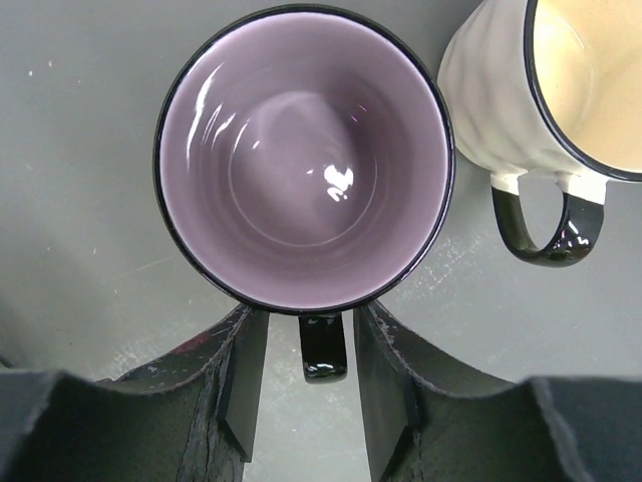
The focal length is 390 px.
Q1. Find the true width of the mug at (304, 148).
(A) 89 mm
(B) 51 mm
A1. (A)

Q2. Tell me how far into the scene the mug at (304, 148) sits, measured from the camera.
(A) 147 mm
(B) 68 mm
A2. (A)

